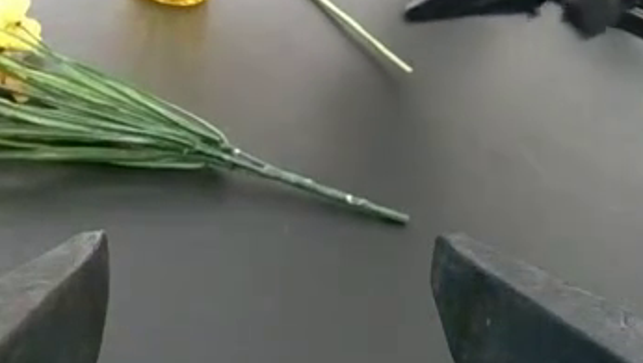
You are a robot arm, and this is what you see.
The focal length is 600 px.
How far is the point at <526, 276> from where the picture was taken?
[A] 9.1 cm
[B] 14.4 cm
[A]
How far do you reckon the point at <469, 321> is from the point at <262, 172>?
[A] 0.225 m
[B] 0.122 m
[A]
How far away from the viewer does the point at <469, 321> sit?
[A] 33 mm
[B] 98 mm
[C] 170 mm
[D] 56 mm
[B]
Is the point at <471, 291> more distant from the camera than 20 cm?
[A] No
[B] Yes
[A]
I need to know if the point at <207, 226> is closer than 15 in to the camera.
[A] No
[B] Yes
[B]
